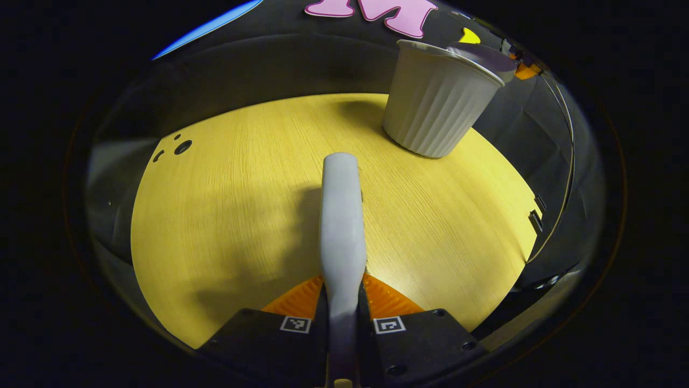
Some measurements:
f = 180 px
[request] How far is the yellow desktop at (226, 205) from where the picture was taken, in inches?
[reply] About 7.9 inches.
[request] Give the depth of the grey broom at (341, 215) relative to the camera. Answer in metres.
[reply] About 0.122 metres.
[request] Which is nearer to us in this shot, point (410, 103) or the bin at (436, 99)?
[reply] The bin at (436, 99).
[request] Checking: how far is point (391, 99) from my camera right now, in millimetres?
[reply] About 278 millimetres.
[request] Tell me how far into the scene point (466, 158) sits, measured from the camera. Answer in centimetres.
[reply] About 35.2 centimetres.
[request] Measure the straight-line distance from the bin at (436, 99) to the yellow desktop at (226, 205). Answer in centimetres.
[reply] About 36.5 centimetres.
